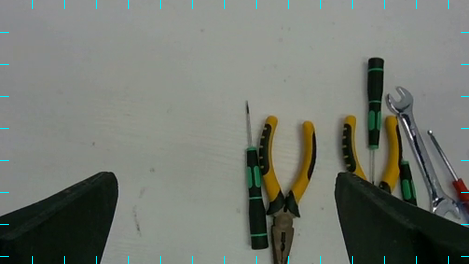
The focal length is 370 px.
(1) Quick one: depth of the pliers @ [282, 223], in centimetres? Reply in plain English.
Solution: 34.4 cm, roughly.
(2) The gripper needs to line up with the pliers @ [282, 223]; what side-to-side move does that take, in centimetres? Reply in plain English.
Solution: For the pliers @ [282, 223]: 4.7 cm right.
